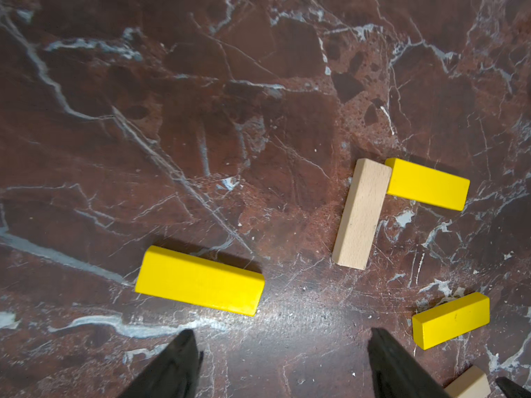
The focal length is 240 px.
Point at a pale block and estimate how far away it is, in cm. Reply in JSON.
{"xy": [467, 390], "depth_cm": 26.7}
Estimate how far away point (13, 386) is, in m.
0.17
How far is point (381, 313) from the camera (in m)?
0.24
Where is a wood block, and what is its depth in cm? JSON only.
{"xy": [362, 208], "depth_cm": 20.5}
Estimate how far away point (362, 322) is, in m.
0.24
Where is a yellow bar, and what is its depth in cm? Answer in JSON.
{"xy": [178, 277], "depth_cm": 17.2}
